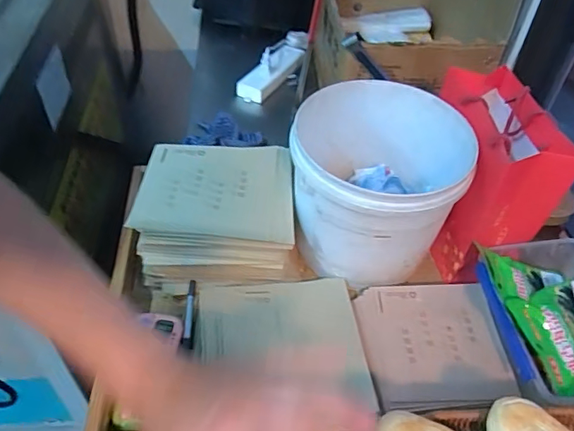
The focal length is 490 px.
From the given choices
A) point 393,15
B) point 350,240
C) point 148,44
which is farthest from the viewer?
point 148,44

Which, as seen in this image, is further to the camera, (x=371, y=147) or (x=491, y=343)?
(x=371, y=147)

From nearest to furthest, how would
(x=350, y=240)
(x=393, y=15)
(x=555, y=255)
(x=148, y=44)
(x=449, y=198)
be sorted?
1. (x=449, y=198)
2. (x=350, y=240)
3. (x=555, y=255)
4. (x=393, y=15)
5. (x=148, y=44)

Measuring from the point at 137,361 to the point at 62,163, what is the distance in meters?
0.85

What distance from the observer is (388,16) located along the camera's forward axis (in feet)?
3.38

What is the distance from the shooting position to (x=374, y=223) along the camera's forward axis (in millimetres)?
538

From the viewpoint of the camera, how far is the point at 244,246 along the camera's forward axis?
588mm

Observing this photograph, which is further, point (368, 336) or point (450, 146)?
point (450, 146)

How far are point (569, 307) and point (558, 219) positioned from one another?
111mm

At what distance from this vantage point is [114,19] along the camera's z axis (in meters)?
1.60

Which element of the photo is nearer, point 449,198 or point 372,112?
point 449,198

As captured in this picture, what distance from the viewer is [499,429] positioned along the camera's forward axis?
1.335 ft

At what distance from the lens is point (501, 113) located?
666 mm

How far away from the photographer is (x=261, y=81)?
1021 millimetres

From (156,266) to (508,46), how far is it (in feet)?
1.98

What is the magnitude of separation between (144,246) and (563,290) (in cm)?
51.9

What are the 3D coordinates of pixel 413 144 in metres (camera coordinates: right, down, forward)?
(0.175, -0.097, 0.680)

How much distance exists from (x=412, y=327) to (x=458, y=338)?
0.06m

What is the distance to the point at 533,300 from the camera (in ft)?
1.87

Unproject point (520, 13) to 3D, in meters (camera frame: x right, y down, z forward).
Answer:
(0.337, -0.291, 0.712)

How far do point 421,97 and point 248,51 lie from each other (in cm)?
64.5

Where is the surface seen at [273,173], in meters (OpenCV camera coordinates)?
(-0.018, -0.056, 0.671)

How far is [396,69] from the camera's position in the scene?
29.99 inches
